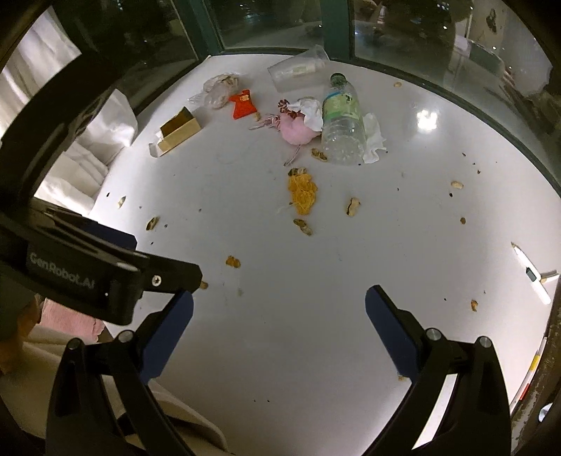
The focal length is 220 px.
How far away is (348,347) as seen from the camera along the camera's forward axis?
0.657ft

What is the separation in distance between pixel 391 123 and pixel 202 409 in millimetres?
525

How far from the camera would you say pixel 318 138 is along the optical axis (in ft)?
1.03

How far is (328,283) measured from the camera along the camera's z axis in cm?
23.2

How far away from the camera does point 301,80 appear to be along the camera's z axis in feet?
1.17

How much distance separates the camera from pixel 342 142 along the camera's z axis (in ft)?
0.83

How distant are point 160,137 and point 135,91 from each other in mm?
338

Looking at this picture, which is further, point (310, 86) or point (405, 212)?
point (310, 86)

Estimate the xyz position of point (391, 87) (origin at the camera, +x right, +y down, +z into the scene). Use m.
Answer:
(0.253, -0.324, 0.350)

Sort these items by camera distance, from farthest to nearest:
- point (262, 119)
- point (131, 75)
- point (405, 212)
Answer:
1. point (131, 75)
2. point (262, 119)
3. point (405, 212)

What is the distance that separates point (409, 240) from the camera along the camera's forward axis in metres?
0.23

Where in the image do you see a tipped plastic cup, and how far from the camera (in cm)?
(298,70), 33.0 cm

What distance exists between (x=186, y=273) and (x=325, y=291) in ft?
0.54

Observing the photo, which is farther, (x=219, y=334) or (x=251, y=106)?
(x=251, y=106)

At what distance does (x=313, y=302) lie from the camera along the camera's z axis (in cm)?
22.6

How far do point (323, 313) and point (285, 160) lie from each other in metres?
0.22

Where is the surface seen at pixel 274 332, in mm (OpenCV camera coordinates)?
(-5, 111, 220)

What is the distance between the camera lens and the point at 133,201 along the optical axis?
341mm
